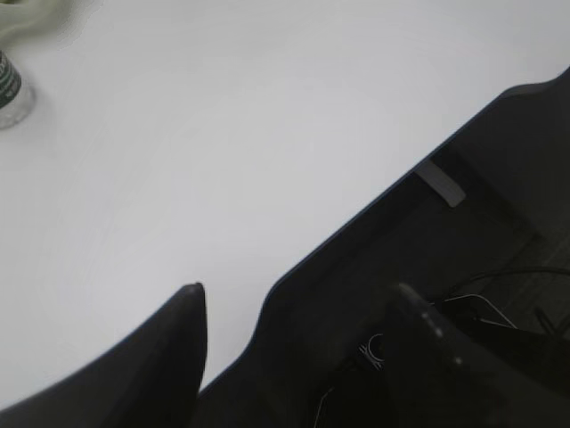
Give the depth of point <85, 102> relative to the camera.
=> The distance from the camera to point <85, 102> is 0.405 meters.
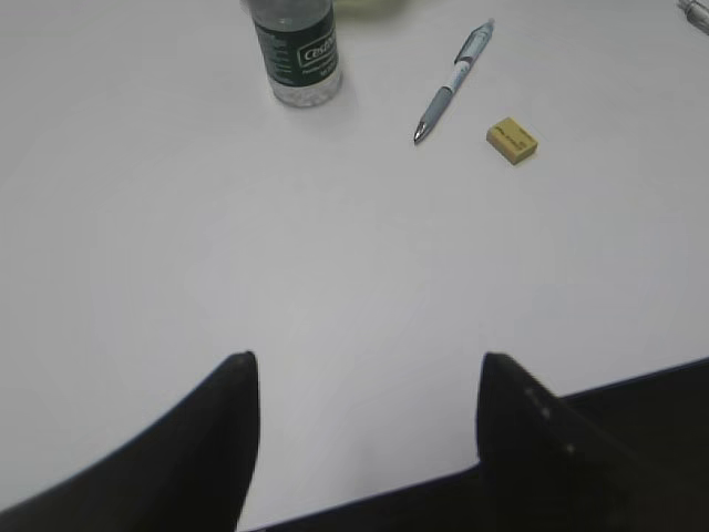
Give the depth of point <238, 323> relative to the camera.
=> The distance from the camera to point <238, 323> is 0.354 meters.
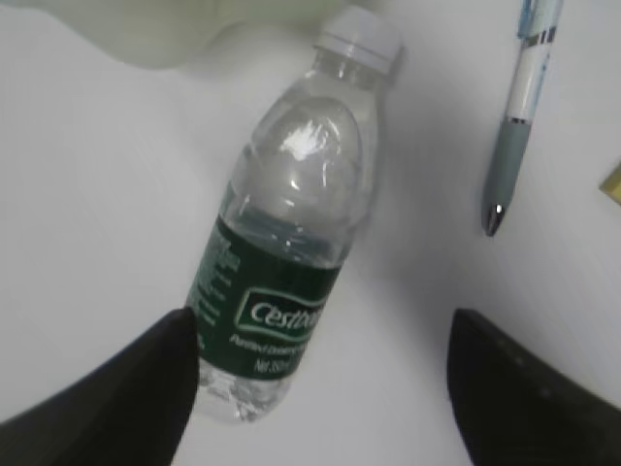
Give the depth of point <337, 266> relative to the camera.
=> The distance from the camera to point <337, 266> is 0.204 meters.
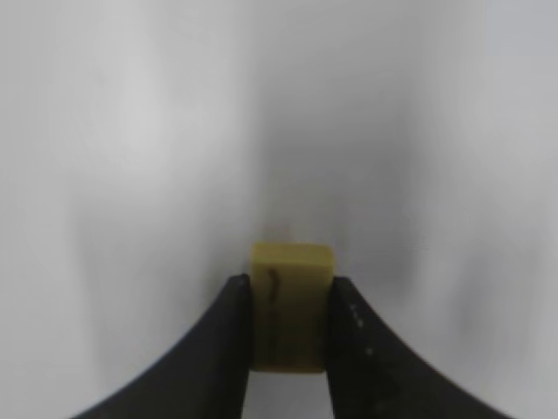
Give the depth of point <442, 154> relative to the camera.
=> The distance from the camera to point <442, 154> is 0.131 meters.
